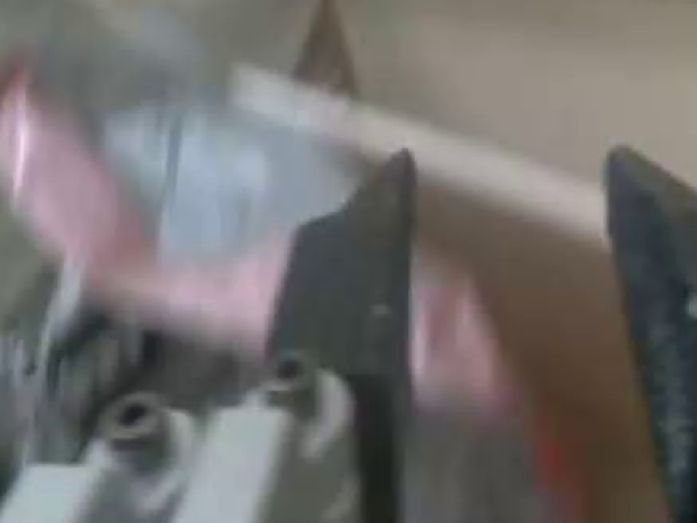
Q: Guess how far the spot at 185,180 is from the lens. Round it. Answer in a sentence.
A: The distance from the camera to the spot at 185,180 is 0.23 m.
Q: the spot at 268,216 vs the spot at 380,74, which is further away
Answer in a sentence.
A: Of the spot at 268,216 and the spot at 380,74, the one sitting further away is the spot at 380,74.
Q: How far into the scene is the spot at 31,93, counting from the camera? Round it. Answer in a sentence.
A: The range from the camera to the spot at 31,93 is 0.23 m.
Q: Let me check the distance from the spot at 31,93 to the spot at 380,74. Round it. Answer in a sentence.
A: As the crow flies, the spot at 31,93 to the spot at 380,74 is 0.36 m.
